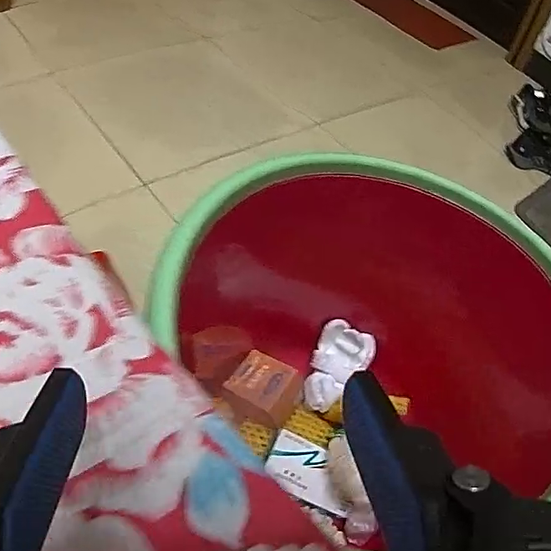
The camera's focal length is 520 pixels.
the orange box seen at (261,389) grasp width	5.9 centimetres
